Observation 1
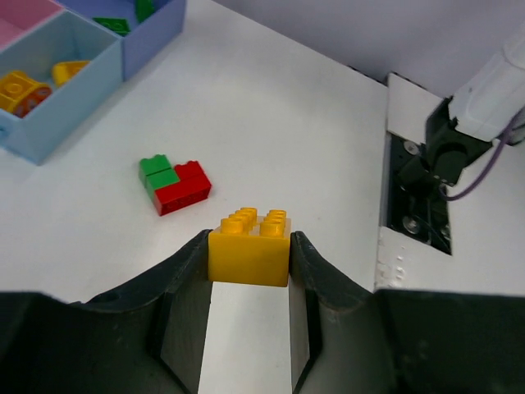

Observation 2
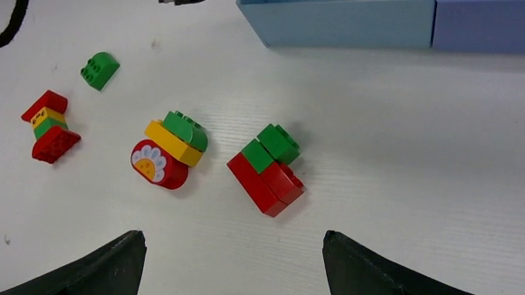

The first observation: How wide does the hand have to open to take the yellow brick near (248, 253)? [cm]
In reality, the yellow brick near (248, 253) is 3.0 cm wide.
